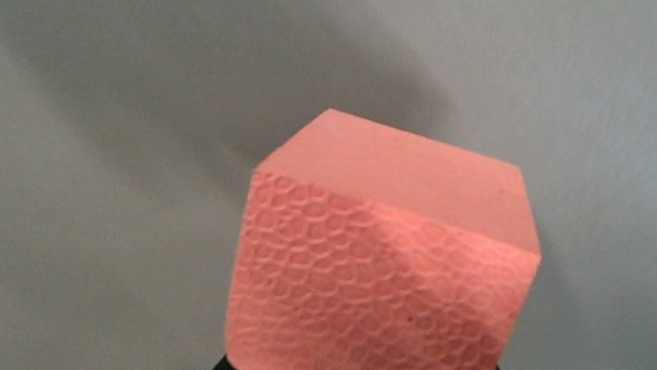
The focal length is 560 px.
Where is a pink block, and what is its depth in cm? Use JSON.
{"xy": [389, 254], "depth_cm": 10.7}
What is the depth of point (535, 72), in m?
0.209
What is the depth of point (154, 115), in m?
0.226
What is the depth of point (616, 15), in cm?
20.1
